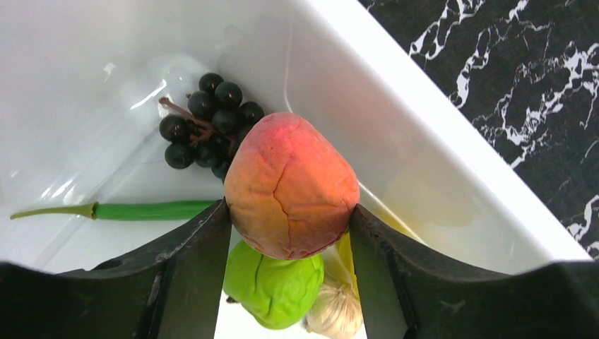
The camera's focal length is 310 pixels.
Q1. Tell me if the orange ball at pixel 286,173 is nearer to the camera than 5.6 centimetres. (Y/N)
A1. N

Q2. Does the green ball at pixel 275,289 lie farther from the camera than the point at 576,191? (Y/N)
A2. N

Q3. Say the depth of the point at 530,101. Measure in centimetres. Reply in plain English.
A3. The z-distance from the camera to the point at 530,101 is 31.7 centimetres.

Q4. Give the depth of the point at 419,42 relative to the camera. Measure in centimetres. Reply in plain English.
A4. The point at 419,42 is at a depth of 28.1 centimetres.

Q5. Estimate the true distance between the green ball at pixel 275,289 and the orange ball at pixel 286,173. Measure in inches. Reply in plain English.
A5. The estimated distance from the orange ball at pixel 286,173 to the green ball at pixel 275,289 is 3.7 inches.

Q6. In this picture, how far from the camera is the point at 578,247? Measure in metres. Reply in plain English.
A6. The point at 578,247 is at a depth of 0.142 metres.

